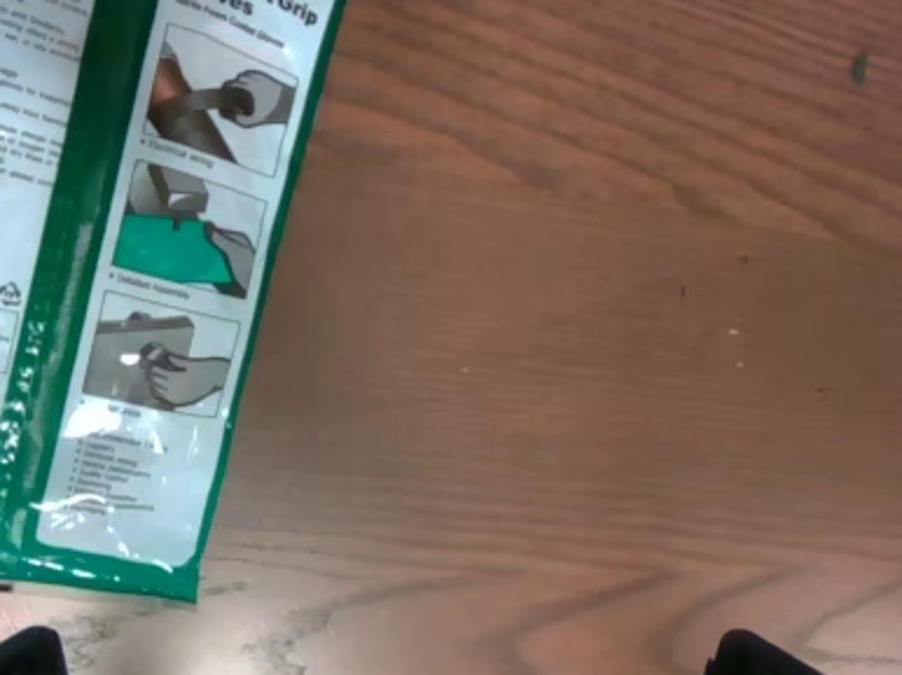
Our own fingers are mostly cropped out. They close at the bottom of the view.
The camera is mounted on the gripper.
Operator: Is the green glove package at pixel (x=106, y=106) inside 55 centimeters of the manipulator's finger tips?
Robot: Yes.
